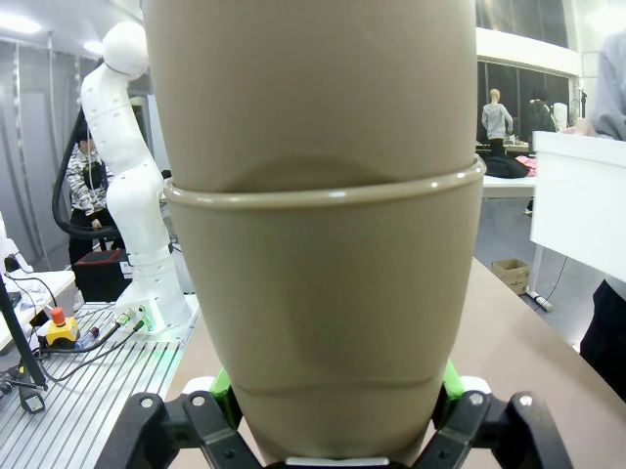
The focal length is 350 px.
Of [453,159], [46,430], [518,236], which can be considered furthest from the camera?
[518,236]

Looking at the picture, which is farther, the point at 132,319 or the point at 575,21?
the point at 575,21

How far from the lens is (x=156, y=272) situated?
0.775 metres

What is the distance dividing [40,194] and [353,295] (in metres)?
4.304

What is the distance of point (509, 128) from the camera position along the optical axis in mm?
4686

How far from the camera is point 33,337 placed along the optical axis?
28.20 inches

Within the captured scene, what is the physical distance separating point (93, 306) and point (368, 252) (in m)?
1.122

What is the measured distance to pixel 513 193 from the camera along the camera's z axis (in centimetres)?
166.9

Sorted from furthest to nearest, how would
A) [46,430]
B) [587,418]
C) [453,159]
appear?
[46,430] → [587,418] → [453,159]

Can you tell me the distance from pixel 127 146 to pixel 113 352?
482mm

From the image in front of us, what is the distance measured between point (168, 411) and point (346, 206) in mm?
79

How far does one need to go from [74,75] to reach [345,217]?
5.130m

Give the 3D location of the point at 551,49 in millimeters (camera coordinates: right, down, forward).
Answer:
(4037, -3346, 4314)

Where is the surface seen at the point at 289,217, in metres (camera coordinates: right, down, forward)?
(-0.004, -0.005, 0.061)

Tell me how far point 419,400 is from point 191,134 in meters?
0.087

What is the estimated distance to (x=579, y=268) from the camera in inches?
100.72

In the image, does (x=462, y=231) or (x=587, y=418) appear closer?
(x=462, y=231)

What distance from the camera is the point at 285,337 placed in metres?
0.074

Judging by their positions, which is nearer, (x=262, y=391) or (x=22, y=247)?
(x=262, y=391)

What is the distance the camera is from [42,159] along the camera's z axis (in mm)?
3064

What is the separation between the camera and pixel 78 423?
505 millimetres

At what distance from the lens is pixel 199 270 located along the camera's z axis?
0.076 meters

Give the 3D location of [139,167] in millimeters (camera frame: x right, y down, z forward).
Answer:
(-386, -175, 704)
